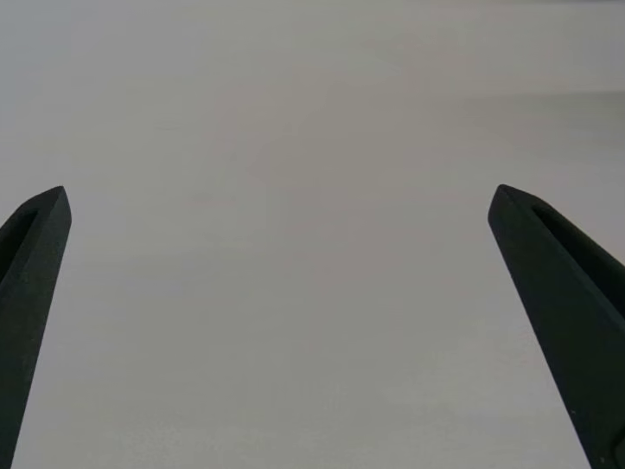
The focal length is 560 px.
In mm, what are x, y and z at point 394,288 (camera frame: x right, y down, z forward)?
(32, 22, 235)

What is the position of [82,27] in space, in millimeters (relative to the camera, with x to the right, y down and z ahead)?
(-177, -160, 405)

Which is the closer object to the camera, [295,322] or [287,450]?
[287,450]

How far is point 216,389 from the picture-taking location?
0.647 ft

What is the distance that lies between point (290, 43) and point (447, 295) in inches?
9.24

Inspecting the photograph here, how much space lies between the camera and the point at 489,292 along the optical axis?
9.31 inches

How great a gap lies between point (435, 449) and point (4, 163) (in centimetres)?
25.0

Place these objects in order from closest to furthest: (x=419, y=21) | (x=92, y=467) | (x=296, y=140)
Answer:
(x=92, y=467), (x=296, y=140), (x=419, y=21)

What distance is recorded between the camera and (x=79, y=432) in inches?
7.15

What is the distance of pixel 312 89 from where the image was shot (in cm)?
34.8

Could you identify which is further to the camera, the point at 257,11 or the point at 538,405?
the point at 257,11

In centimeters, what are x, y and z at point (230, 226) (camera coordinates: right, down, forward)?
(-3.8, -0.4, 25.6)

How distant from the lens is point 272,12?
0.43m

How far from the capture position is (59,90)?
337 mm

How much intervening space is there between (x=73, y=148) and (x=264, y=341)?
165 millimetres

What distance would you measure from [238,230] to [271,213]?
0.064ft

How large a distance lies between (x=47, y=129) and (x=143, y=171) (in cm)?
7.6

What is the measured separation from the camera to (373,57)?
38.0 cm

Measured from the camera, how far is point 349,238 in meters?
0.25

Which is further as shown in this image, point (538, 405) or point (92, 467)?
point (538, 405)

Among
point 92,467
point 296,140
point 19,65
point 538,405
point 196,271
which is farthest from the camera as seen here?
point 19,65

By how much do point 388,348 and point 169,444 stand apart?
0.09 metres

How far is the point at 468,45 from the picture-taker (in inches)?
15.59
